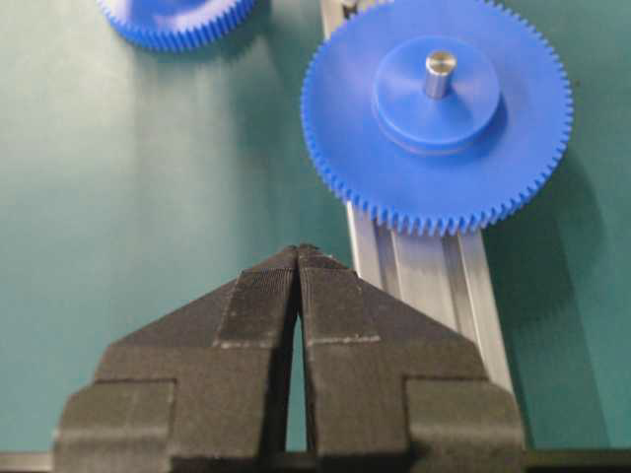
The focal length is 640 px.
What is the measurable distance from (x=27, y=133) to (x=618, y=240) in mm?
318

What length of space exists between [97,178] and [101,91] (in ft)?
0.179

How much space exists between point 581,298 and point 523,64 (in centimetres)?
11.3

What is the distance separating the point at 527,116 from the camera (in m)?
0.278

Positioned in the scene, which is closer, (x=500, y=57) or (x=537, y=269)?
(x=500, y=57)

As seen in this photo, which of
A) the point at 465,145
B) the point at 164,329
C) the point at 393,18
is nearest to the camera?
the point at 164,329

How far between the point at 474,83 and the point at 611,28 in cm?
12.8

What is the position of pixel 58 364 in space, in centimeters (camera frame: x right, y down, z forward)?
(-12.5, 5.8, 31.6)

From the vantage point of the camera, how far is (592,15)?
0.351 meters

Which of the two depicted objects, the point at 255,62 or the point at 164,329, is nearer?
the point at 164,329

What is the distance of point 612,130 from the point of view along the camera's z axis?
1.081ft

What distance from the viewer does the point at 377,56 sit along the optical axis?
11.53 inches

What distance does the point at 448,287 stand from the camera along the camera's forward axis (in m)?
0.288

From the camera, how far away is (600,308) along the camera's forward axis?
0.990 feet

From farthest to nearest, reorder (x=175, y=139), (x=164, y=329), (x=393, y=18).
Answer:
1. (x=175, y=139)
2. (x=393, y=18)
3. (x=164, y=329)

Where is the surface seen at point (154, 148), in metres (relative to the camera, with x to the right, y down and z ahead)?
(-0.086, -0.053, 0.349)

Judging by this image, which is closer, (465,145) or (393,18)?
(465,145)

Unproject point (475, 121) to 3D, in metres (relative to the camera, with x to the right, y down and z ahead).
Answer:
(0.069, -0.052, 0.269)

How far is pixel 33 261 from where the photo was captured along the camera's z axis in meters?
0.334

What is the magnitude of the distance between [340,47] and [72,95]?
6.48 inches

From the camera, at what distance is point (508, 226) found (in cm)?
31.8

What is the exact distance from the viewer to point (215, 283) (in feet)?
1.057

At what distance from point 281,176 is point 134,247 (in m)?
0.085
